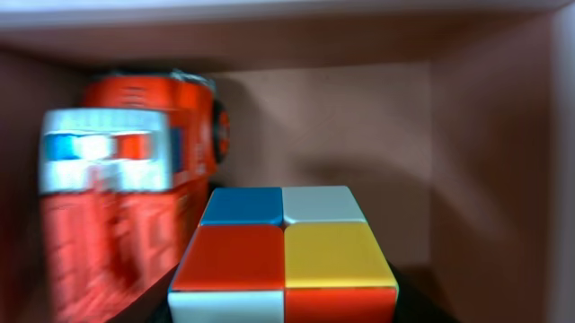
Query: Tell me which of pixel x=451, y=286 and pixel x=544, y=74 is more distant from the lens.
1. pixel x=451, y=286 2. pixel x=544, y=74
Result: 1. pixel x=451, y=286
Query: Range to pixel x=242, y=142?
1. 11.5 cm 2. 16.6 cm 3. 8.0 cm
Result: 2. 16.6 cm
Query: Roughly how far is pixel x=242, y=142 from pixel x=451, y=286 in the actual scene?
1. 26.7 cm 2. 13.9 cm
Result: 2. 13.9 cm
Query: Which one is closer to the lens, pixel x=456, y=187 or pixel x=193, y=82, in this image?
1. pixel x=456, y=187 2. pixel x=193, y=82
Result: 2. pixel x=193, y=82
